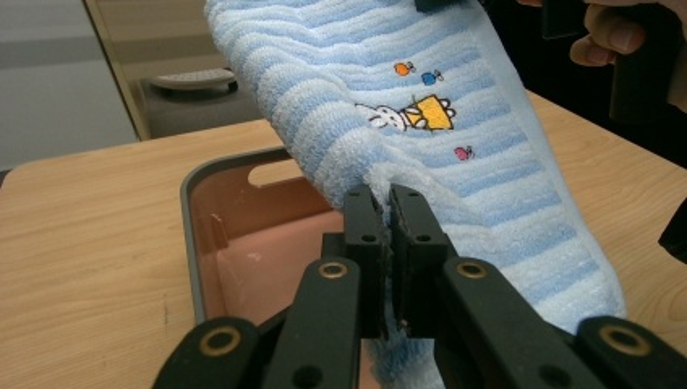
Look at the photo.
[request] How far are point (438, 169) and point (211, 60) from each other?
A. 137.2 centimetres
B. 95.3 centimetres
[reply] A
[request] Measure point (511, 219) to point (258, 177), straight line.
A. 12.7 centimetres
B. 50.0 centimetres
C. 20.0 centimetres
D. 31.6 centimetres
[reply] D
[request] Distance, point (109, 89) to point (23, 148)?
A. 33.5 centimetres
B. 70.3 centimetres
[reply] A
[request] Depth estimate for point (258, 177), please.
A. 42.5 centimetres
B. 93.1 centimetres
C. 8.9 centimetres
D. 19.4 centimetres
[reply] A
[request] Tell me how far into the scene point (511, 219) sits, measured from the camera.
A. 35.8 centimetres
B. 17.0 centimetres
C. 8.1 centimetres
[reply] B
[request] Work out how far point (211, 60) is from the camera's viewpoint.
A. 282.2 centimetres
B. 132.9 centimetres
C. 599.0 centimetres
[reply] B
